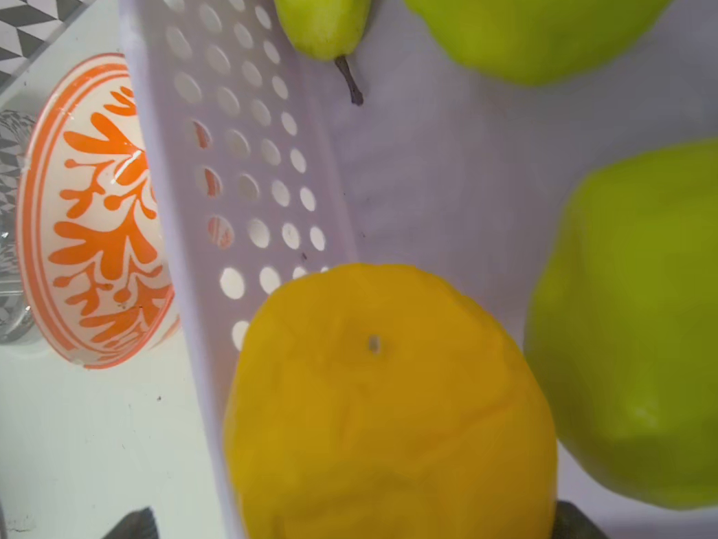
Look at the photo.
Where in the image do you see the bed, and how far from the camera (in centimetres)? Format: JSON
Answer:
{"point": null, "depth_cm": null}
